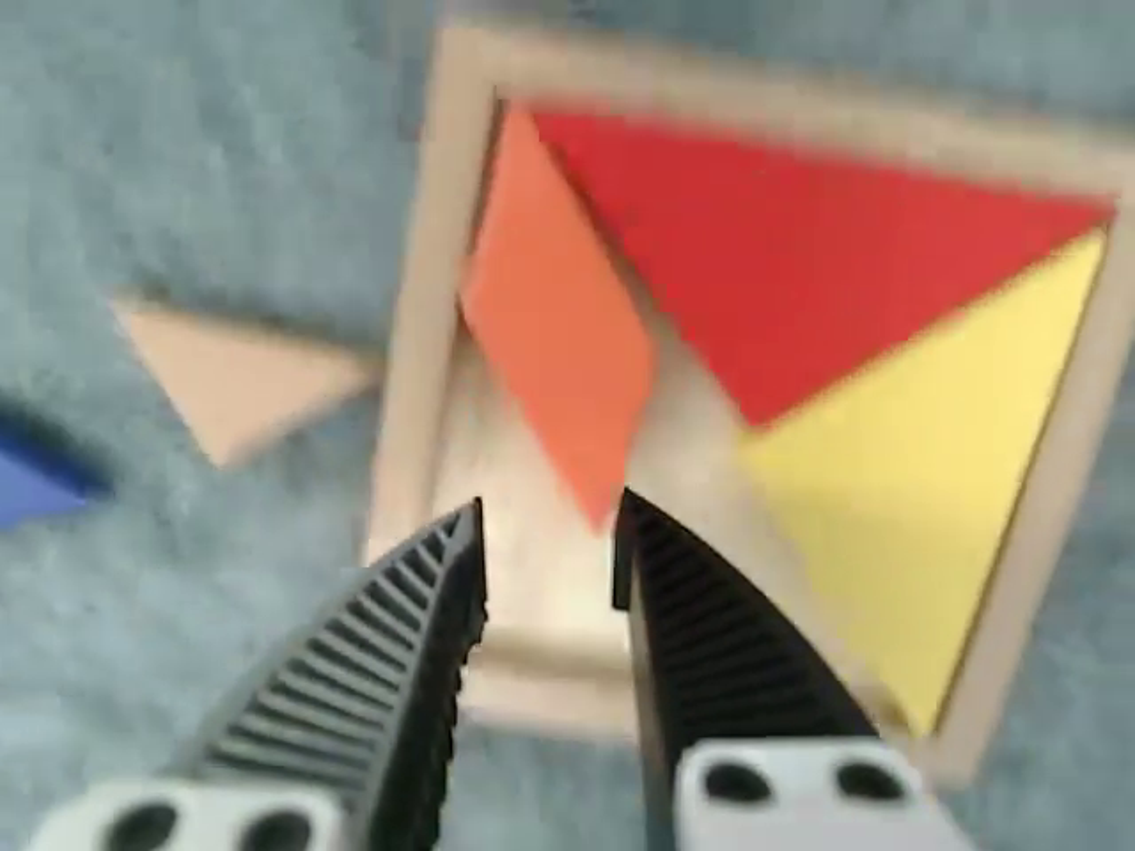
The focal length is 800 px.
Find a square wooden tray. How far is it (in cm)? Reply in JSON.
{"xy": [550, 672], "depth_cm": 15.4}
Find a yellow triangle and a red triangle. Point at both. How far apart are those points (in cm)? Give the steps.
Yellow triangle: at (892, 477), depth: about 14.7 cm
Red triangle: at (793, 261), depth: about 13.9 cm
Difference across the image: about 4.3 cm
Depth difference = 14.7 - 13.9 = 0.8 cm
Total distance = sqrt(difference across the image^2 + depth difference^2) = sqrt(4.3^2 + 0.8^2) = 4.4 cm
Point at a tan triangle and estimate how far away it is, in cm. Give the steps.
Position in the image: (242, 382)
Edges: (217, 463), (249, 326)
Size in the image = sqrt((249 - 217)^2 + (463 - 326)^2) = 141 px
Actual size: about 2.5 cm
Depth = focal length * actual size / size in the image = 800 * 2.5 / 141 = 14.2 cm
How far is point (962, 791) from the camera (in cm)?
16.8
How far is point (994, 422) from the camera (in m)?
0.14
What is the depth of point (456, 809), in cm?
16.9
